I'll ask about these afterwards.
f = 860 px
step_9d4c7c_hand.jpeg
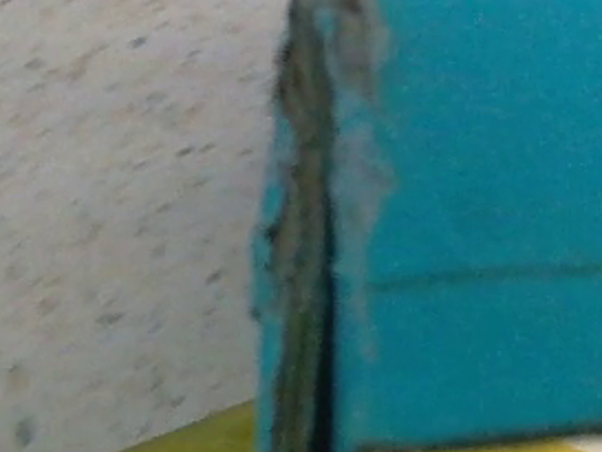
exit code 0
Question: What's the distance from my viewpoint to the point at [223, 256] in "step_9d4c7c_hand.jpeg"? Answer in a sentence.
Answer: Relative to the camera, the point at [223, 256] in "step_9d4c7c_hand.jpeg" sits at a depth of 18.6 cm.

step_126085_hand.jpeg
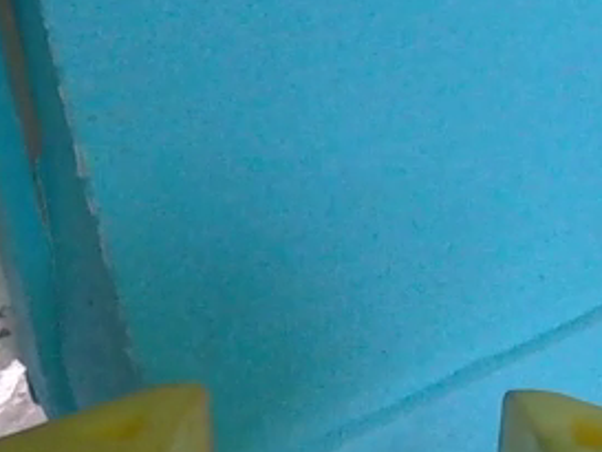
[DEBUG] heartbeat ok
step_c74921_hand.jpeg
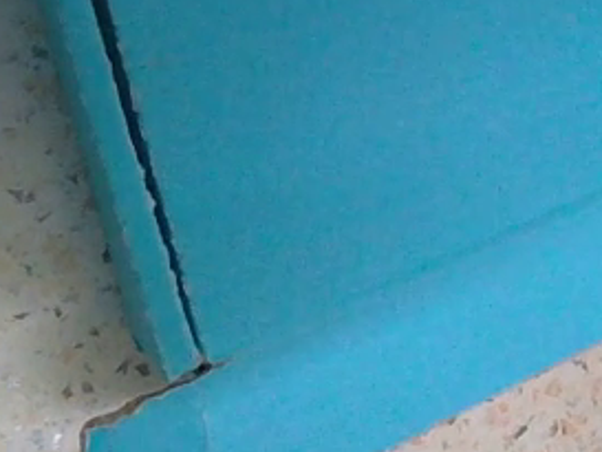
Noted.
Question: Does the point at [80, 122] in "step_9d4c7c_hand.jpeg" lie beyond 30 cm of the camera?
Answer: No

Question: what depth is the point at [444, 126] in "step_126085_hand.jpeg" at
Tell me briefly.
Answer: The depth of the point at [444, 126] in "step_126085_hand.jpeg" is 12.0 cm.

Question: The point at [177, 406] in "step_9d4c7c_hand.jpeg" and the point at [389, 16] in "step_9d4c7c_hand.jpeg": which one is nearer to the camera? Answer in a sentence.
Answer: Between the point at [177, 406] in "step_9d4c7c_hand.jpeg" and the point at [389, 16] in "step_9d4c7c_hand.jpeg", the lens is nearest to the point at [389, 16] in "step_9d4c7c_hand.jpeg".

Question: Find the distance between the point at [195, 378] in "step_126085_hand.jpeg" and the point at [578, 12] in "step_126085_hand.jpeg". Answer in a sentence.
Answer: Measured in 3D, the distance from the point at [195, 378] in "step_126085_hand.jpeg" to the point at [578, 12] in "step_126085_hand.jpeg" is 7.9 cm.

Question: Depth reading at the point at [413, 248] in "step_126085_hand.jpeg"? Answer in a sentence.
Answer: The camera depth at the point at [413, 248] in "step_126085_hand.jpeg" is 11.9 cm.

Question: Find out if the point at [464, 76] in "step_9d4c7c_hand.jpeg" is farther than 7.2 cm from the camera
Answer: No

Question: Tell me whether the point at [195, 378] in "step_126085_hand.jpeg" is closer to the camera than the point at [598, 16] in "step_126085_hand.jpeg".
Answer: Yes

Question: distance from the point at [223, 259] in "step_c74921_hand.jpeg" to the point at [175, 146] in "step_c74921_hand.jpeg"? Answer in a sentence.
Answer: Measured in 3D, the distance from the point at [223, 259] in "step_c74921_hand.jpeg" to the point at [175, 146] in "step_c74921_hand.jpeg" is 1.9 cm.

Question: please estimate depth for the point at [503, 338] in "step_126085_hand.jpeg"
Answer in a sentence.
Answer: The range from the camera to the point at [503, 338] in "step_126085_hand.jpeg" is 12.6 cm.

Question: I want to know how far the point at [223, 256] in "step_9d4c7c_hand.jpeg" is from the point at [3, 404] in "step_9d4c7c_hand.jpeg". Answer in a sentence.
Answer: Measured point to point, the point at [223, 256] in "step_9d4c7c_hand.jpeg" and the point at [3, 404] in "step_9d4c7c_hand.jpeg" are 5.2 cm apart.

